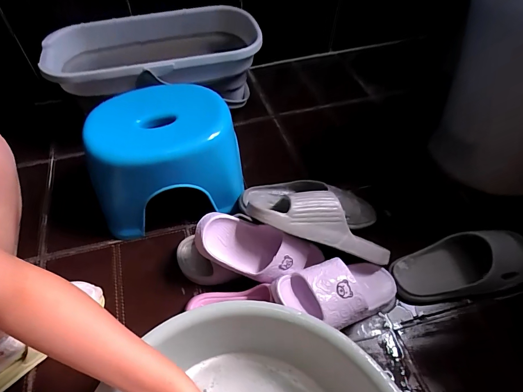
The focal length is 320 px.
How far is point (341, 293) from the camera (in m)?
0.476
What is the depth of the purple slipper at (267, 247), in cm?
54.3
